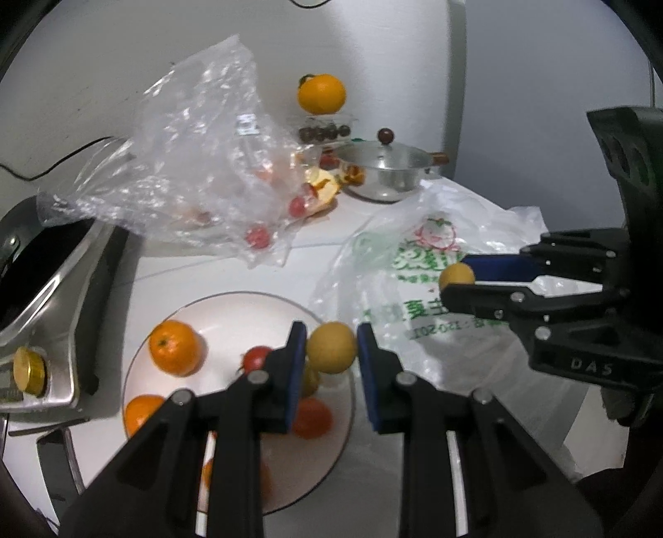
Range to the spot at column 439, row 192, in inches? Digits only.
10.0
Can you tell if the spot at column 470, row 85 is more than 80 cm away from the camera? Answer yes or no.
no
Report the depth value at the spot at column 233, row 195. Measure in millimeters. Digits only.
267
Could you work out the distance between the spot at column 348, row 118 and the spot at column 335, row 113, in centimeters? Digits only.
3.0
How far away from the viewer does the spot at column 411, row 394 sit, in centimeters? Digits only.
6.9
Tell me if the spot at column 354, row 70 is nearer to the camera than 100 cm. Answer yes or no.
yes
